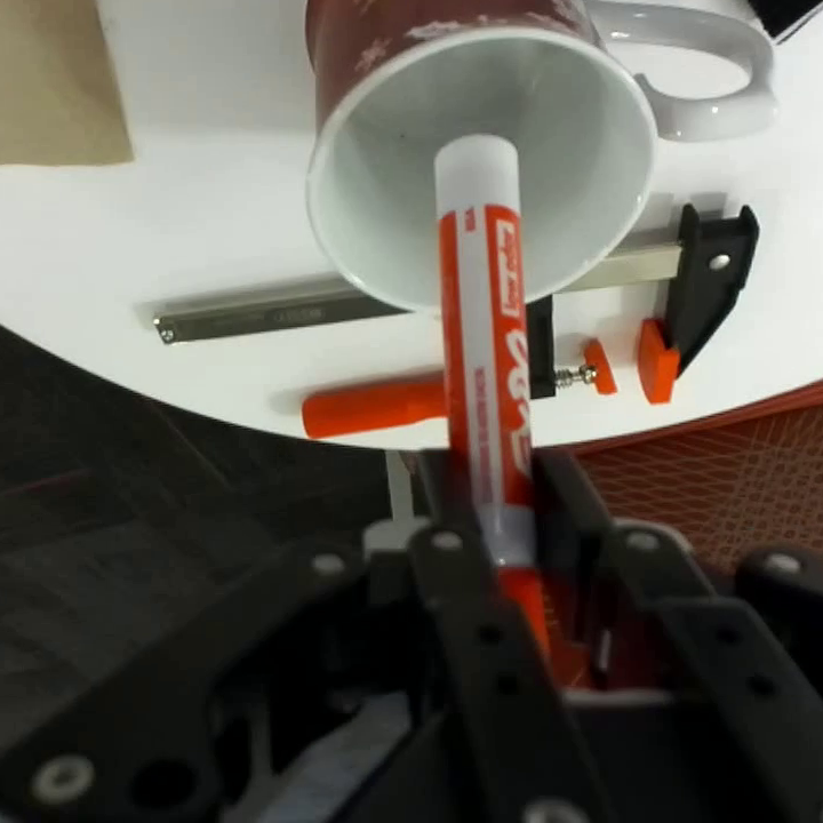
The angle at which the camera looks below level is 37 degrees.
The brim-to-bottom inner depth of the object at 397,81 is 0.088 meters.
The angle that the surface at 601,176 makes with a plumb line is 9 degrees.
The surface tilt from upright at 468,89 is 78 degrees.
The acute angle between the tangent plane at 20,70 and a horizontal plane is 2 degrees.
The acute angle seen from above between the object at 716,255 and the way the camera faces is 1 degree.
